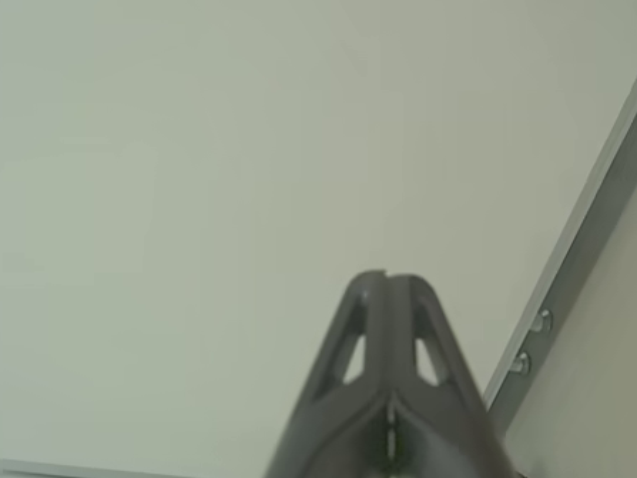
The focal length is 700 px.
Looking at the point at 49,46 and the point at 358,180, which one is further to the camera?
the point at 358,180

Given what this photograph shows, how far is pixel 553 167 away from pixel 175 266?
0.48m

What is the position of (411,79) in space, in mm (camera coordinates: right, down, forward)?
(101, -174, 759)

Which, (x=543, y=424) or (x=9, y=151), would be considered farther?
(x=543, y=424)

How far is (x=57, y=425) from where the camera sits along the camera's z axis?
1.02 m

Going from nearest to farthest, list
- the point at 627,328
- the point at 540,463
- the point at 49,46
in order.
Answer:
1. the point at 49,46
2. the point at 627,328
3. the point at 540,463

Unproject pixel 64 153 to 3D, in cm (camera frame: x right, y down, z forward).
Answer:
(-28.1, -9.5, 79.5)

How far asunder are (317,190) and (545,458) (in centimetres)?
50.5

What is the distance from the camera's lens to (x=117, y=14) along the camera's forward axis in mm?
716

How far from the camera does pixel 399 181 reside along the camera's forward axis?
82.6 centimetres

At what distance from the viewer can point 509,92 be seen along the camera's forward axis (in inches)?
30.24

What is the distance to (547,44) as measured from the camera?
740 mm

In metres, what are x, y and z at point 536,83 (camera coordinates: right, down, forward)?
(0.243, -0.173, 0.763)

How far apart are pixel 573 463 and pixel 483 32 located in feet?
1.85

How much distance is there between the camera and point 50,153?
0.79m

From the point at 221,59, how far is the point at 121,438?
0.60 m

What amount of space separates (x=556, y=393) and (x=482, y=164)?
36.4 cm

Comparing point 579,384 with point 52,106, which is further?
point 579,384

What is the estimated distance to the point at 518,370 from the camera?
1.06 metres

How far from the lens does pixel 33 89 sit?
0.75 meters

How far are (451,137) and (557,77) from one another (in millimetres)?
135

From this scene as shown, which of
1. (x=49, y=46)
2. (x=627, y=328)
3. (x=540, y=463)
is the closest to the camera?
(x=49, y=46)

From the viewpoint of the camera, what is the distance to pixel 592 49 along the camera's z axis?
0.74 m
